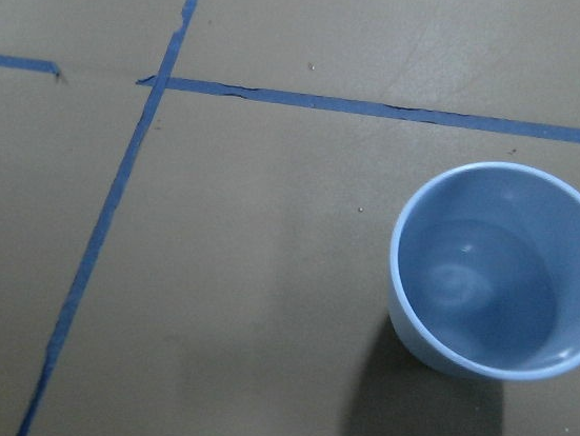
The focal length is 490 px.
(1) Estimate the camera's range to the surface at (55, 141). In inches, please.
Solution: 13.3in
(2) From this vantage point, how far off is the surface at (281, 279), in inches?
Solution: 11.2in
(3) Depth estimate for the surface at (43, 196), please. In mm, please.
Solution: 322mm
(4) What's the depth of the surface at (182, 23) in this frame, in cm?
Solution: 36.8cm
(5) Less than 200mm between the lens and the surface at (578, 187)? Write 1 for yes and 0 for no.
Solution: 0
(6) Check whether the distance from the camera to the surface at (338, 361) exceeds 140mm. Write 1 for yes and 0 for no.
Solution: 1
